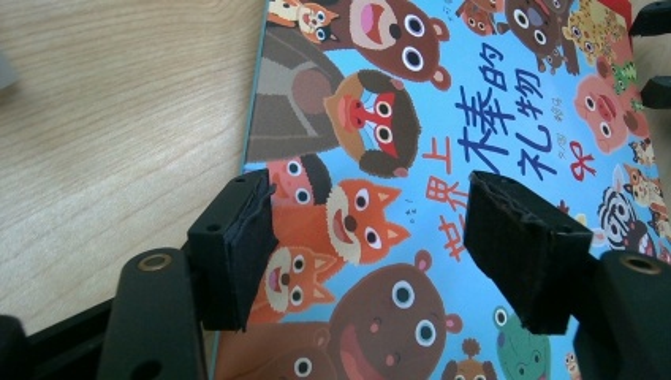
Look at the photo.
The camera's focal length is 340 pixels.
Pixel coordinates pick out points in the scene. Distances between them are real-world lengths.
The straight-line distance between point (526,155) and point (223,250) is 16.4 cm.
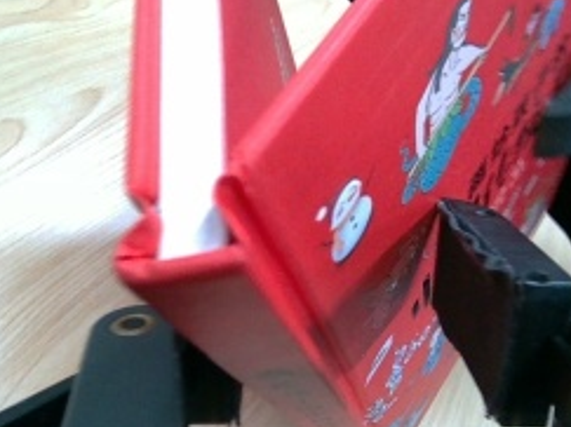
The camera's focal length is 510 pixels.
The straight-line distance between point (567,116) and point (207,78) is 13.3 cm.
